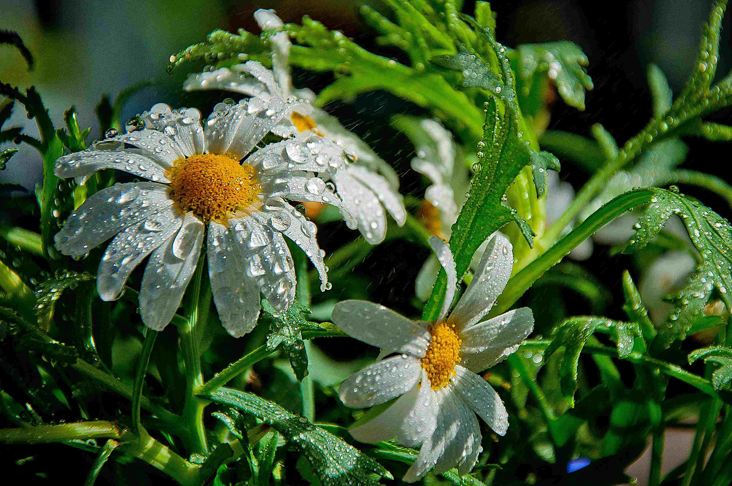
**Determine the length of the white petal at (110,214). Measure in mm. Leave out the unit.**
18

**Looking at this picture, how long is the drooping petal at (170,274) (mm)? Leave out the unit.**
17

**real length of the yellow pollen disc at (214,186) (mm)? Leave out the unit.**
14

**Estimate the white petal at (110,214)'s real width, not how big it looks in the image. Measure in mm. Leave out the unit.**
6

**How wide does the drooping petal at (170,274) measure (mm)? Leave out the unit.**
6

